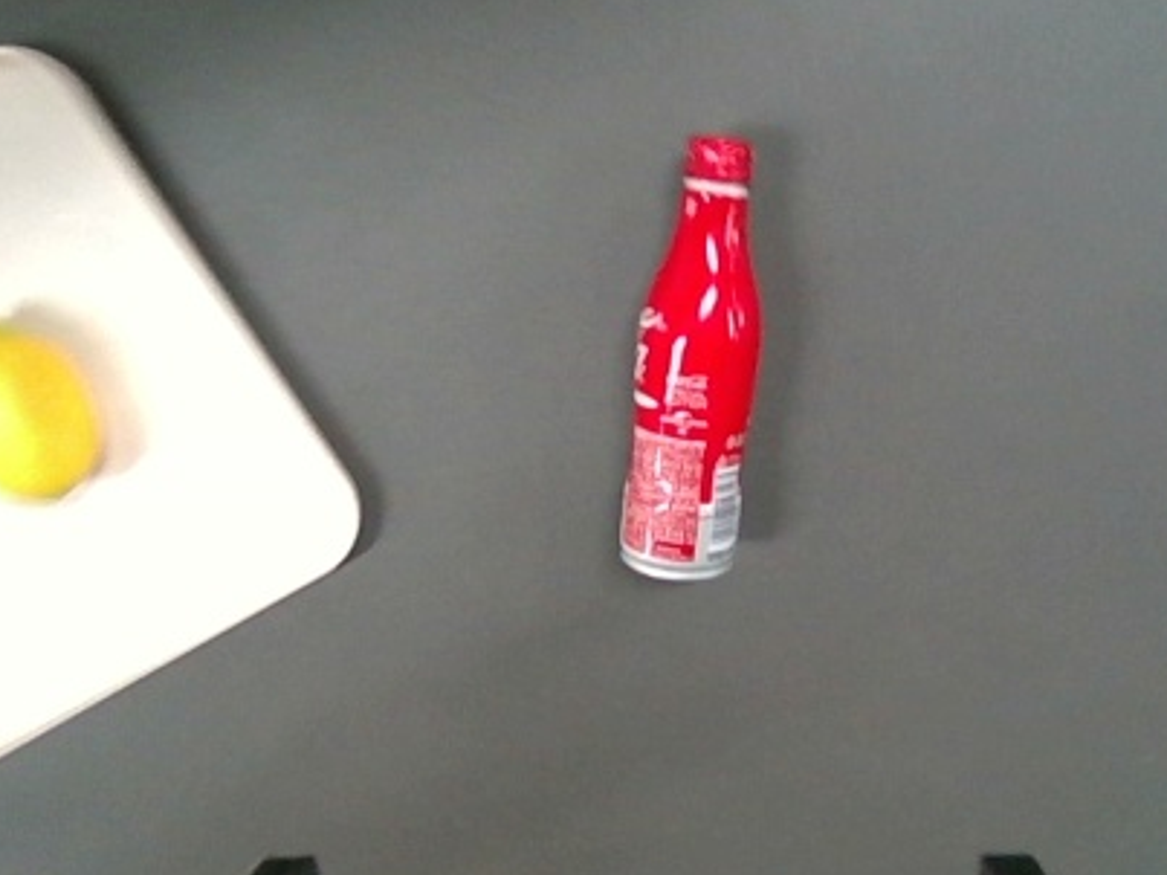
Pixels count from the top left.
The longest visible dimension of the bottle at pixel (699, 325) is 17.8 cm.
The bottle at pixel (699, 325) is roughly 4.9 cm across.
